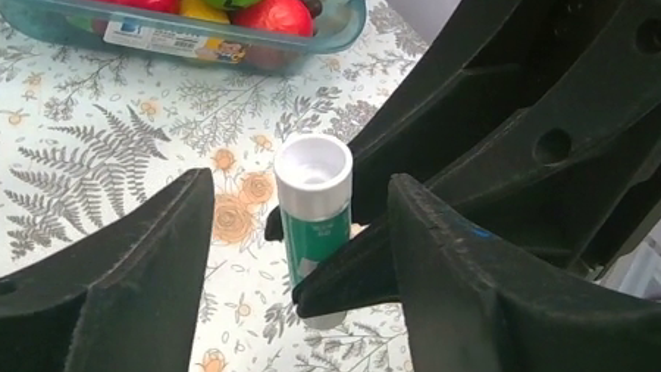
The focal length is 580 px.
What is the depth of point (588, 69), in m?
0.138
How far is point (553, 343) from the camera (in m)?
0.050
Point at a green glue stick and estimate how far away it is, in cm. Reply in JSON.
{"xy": [313, 162], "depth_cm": 14.8}
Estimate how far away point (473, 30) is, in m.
0.167
